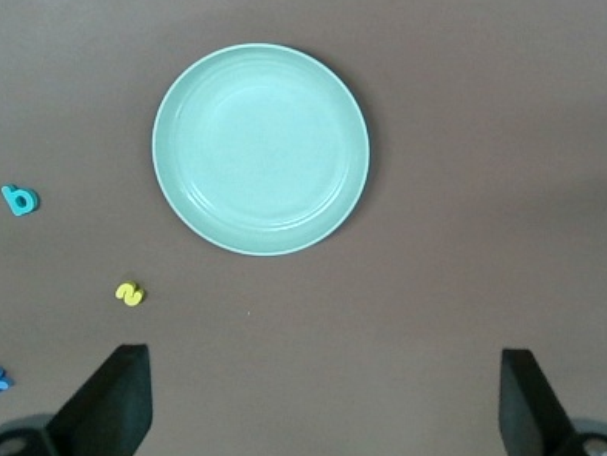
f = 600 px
Compared with the jaws, is the blue plate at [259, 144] on the left or the right?
Left.
How far ahead of your fingertips is the blue plate, counting only the way the gripper faces? Round it. Write numbers in words.
Forty-one centimetres.
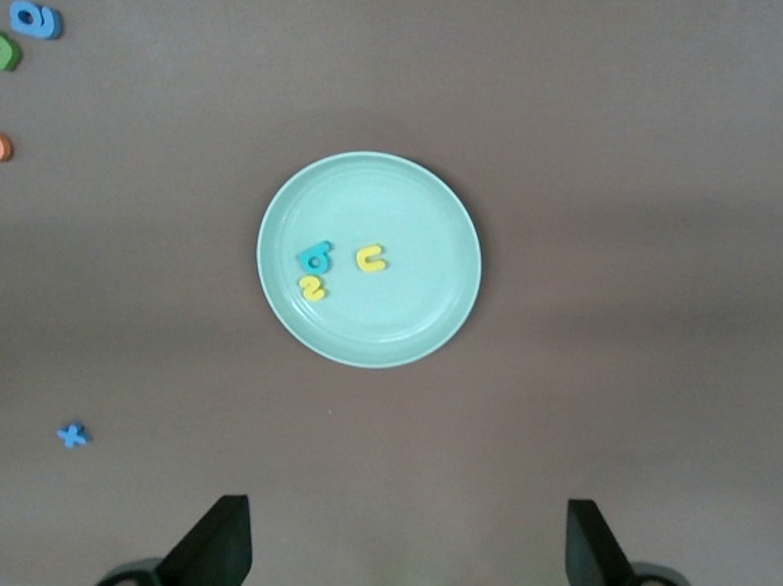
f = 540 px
Compared with the jaws, is the round pale mint-green plate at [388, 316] on the left or the right?
Left.
How far ahead of your fingertips is the round pale mint-green plate, counting only the way the gripper faces? Round it. Write numbers in words.
Thirty-six centimetres.
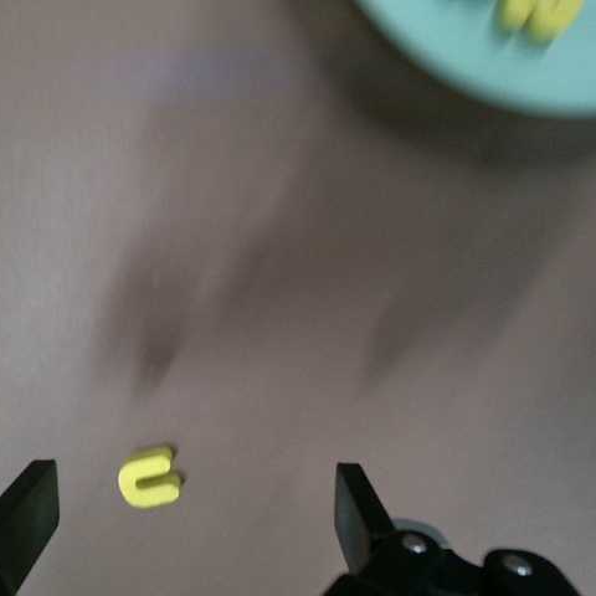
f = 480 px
Compared with the jaws, is the blue plate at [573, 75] on the left or the right?
Right.
How far ahead of your fingertips is the blue plate, counting only the way the gripper faces? Round it. Write numbers in words.
One centimetre.
